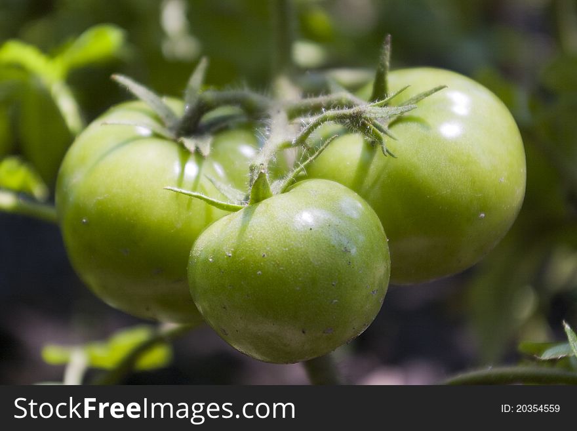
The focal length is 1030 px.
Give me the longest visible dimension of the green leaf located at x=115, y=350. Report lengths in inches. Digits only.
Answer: 2.2
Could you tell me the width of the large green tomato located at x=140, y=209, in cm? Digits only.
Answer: 6.8
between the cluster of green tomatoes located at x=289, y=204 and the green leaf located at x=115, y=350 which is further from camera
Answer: green leaf
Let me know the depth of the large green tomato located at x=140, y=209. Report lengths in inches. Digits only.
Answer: 12.7
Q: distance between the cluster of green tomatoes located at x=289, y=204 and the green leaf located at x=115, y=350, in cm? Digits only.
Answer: 17.4
